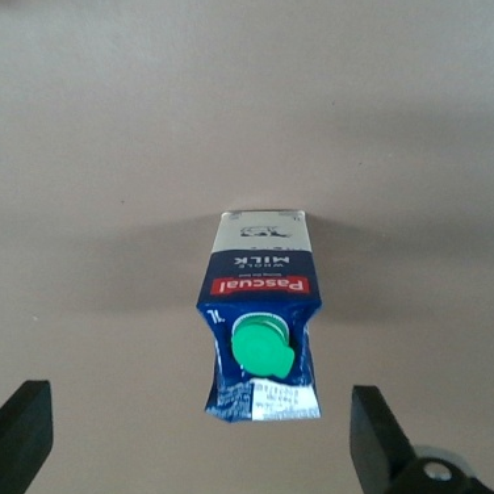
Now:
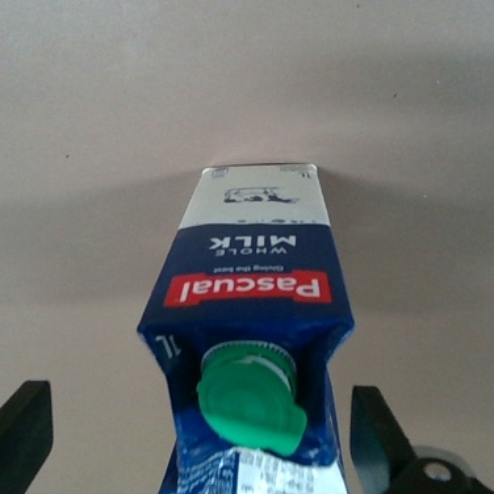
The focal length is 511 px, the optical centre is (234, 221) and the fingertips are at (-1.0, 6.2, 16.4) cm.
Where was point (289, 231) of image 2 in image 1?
[285, 254]
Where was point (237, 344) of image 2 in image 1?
[254, 315]
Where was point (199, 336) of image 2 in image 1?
[232, 311]
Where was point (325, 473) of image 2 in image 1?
[304, 390]
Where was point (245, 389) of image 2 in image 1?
[259, 340]
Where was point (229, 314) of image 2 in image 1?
[249, 298]
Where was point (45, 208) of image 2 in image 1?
[102, 240]
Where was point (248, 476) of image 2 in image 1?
[259, 397]
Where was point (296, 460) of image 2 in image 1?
[287, 383]
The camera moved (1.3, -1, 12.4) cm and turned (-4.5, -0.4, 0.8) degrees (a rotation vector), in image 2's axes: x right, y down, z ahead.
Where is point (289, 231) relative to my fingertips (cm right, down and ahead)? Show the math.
Same point in image 1: (285, 254)
Lens distortion: small
Without the rotation = (285, 254) rotated by (4.5, 0.4, -0.8) degrees = (289, 213)
Disparity in y = 213 − 231 = -18 px
Pixels from centre = 213 − 221 = -8 px
Depth = (focal length × move down − pixels from centre × move ahead) / disparity = (511 × (-1) − (-8) × 12.4) / (-18) = (-511 − (-99.2)) / (-18) = -411.8 / (-18) = 22.9 cm
Right of the camera = (x − centre x) × depth / focal length = (289 − 234) × 22.9 / 511 = 2.5 cm
Down from the camera = (y − centre y) × depth / focal length = (231 − 221) × 22.9 / 511 = 0.4 cm
Offset = (right, down, depth) − fingertips = (2.5, 0.4, 22.9) − (-1.0, 6.2, 16.4) = (3.5, -5.8, 6.5) cm
Would closing now pinch that exact spot? no
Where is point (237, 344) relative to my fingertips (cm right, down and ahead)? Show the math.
Same point in image 1: (254, 315)
Lens distortion: small
Without the rotation = (254, 315) rotated by (4.5, 0.4, -0.8) degrees = (258, 274)
Disparity in y = 274 − 344 = -70 px
Pixels from centre = 274 − 221 = 53 px
Depth = (focal length × move down − pixels from centre × move ahead) / disparity = (511 × (-1) − 53 × 12.4) / (-70) = (-511 − 657.2) / (-70) = -1168.2 / (-70) = 16.7 cm
Right of the camera = (x − centre x) × depth / focal length = (237 − 234) × 16.7 / 511 = 0.1 cm
Down from the camera = (y − centre y) × depth / focal length = (344 − 221) × 16.7 / 511 = 4.0 cm
Offset = (right, down, depth) − fingertips = (0.1, 4.0, 16.7) − (-1.0, 6.2, 16.4) = (1.1, -2.2, 0.3) cm
Would closing now pinch that exact spot? no
